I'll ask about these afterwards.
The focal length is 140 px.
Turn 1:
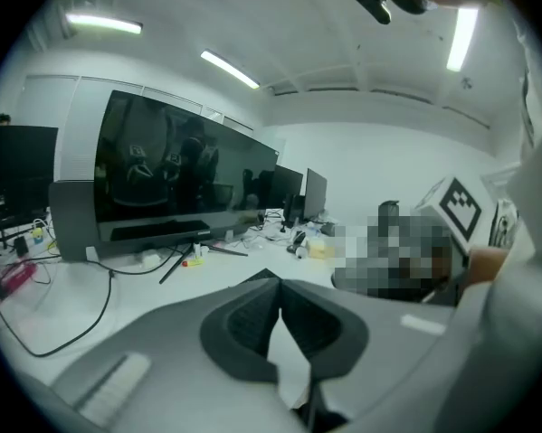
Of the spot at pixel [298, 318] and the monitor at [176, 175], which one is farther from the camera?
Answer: monitor at [176, 175]
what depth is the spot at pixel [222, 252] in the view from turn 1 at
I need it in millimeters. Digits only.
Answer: 548
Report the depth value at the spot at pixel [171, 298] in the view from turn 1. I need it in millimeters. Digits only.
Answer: 277
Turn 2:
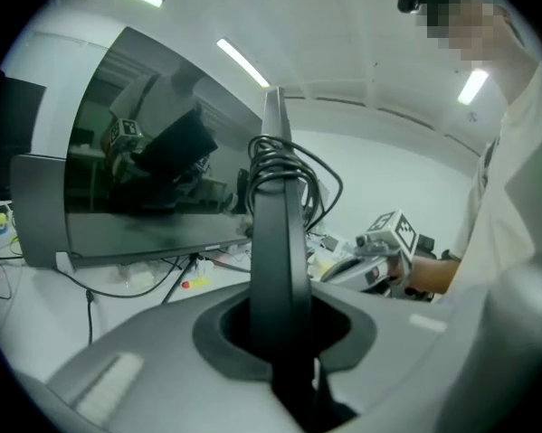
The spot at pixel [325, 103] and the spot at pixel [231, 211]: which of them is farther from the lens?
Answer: spot at pixel [325, 103]
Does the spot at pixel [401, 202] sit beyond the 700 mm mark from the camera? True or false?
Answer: true
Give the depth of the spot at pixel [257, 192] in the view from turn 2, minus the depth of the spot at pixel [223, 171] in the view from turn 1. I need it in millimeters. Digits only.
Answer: -324
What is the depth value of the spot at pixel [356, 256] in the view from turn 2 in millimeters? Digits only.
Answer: 223
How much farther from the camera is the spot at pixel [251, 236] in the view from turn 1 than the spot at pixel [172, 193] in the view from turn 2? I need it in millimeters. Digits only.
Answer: 548
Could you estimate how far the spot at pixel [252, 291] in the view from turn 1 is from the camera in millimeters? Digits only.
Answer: 80
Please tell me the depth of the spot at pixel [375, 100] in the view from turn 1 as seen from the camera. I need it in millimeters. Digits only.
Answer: 1758
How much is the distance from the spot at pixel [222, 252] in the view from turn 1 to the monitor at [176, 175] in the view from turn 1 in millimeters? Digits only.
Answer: 348
